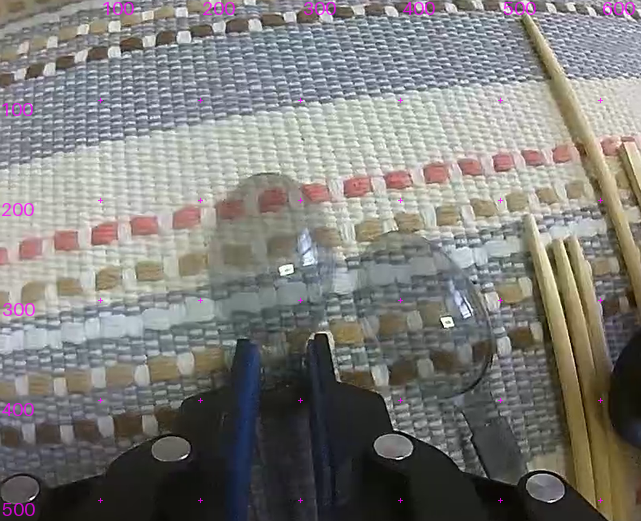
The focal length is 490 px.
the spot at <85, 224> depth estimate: 13.2 centimetres
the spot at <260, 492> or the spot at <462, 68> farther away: the spot at <462, 68>
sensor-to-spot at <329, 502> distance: 7.4 centimetres
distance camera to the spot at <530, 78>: 16.4 centimetres
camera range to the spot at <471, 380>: 13.3 centimetres
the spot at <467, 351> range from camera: 13.5 centimetres
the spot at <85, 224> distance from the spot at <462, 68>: 13.7 centimetres
